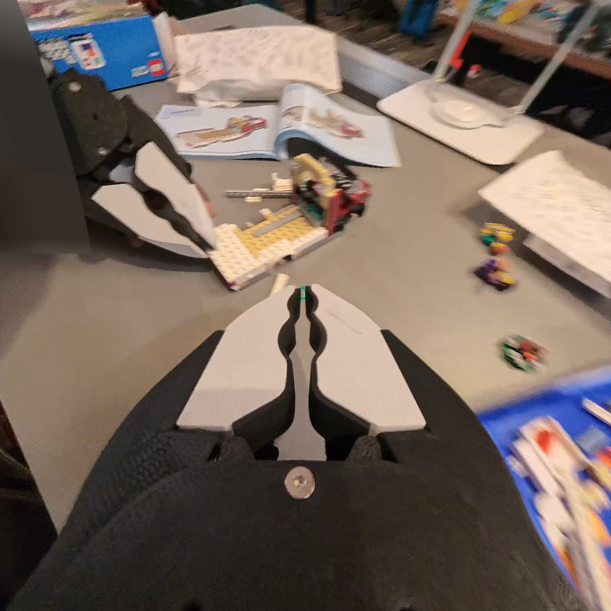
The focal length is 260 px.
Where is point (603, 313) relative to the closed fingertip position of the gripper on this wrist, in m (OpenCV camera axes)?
(0.296, 0.017, 0.109)

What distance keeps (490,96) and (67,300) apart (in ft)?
11.041

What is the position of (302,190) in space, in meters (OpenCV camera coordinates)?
(-0.003, -0.118, 0.262)

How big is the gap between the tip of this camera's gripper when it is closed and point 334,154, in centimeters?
30.4

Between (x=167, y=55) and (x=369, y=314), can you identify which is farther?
(x=167, y=55)

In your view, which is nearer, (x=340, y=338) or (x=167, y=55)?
(x=340, y=338)

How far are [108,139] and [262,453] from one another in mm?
259

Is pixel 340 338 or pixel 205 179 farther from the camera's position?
pixel 205 179

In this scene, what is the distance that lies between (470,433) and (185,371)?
8.0 cm

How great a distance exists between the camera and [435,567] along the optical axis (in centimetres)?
4.0

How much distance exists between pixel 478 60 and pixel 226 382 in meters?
1.919

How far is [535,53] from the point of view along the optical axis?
1.120 metres

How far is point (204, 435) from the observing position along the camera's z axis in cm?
6.2

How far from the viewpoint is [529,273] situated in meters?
0.274

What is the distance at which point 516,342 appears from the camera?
0.228 metres

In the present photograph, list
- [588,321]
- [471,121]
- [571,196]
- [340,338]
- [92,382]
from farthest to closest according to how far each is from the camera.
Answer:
[471,121] > [571,196] > [588,321] > [92,382] > [340,338]

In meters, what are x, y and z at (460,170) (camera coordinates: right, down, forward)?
(0.215, -0.188, 0.356)

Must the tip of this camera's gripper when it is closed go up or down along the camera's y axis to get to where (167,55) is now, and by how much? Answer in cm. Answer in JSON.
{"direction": "up", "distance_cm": 41.8}

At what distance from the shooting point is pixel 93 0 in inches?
15.38

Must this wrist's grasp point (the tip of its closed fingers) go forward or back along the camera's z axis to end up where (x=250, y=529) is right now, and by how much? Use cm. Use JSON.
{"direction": "back", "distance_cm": 10.0}

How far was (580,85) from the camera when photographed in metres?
1.080

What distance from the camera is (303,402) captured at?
0.203 metres

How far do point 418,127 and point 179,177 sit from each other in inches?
14.74

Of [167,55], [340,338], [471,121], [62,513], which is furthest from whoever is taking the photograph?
[167,55]

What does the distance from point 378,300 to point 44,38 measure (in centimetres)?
55.8

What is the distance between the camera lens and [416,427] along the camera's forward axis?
0.064 m

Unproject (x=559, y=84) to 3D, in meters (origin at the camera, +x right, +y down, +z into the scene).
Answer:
(1.119, -0.973, 1.129)
